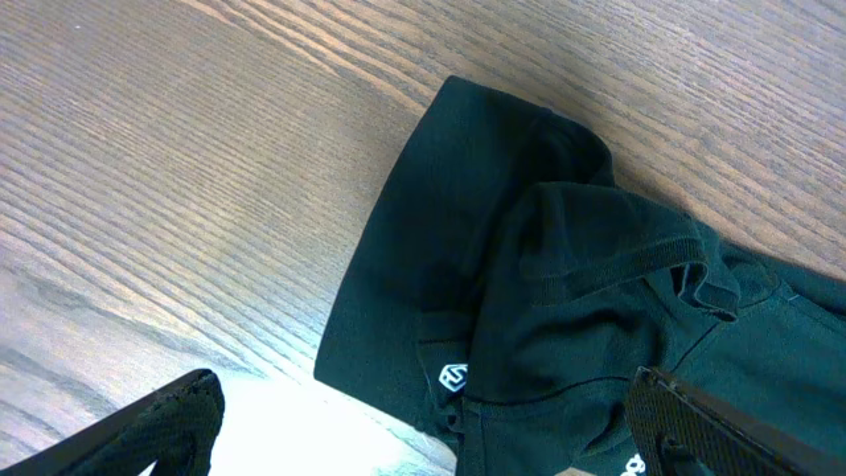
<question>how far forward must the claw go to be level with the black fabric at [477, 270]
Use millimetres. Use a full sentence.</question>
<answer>Along the gripper's pointing direction, the black fabric at [477, 270] lies ahead of the fingertips by 151 mm.</answer>
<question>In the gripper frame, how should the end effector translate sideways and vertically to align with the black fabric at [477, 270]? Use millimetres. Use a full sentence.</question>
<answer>The alignment correction needed for the black fabric at [477, 270] in the gripper's own frame is 31 mm right and 58 mm down.</answer>
